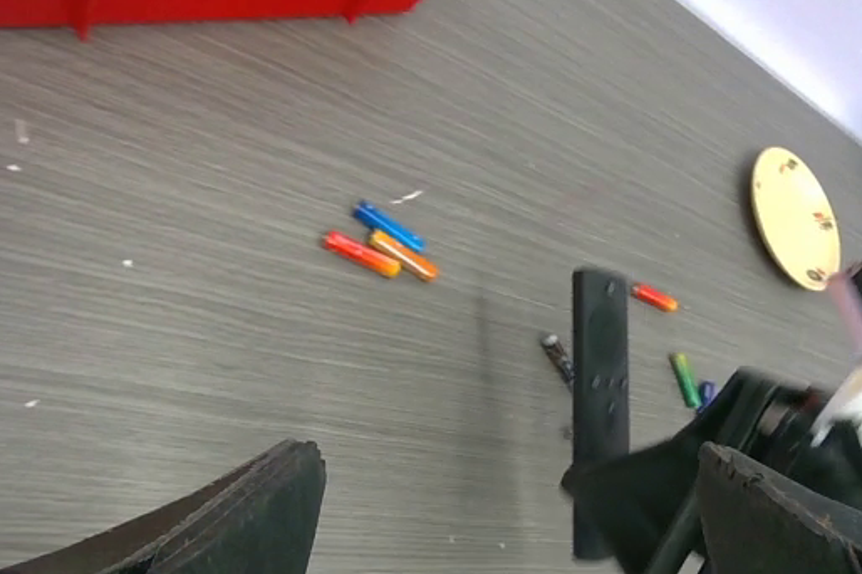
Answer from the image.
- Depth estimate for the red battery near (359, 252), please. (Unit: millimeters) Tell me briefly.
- Somewhere near 356 mm.
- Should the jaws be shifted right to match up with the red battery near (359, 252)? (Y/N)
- N.
